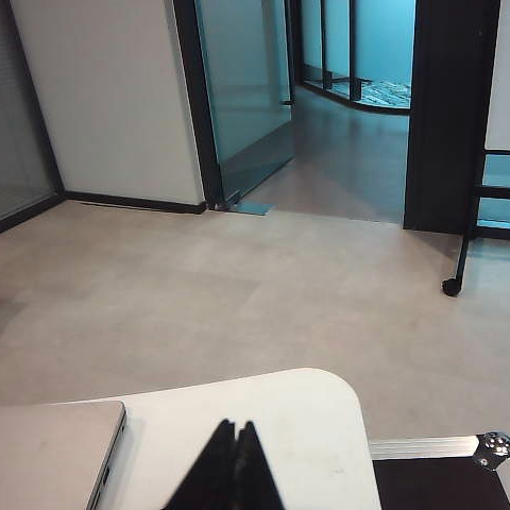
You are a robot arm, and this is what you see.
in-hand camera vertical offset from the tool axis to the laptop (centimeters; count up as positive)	-23.7
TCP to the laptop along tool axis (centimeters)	16.3
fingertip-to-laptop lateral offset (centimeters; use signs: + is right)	-17.8
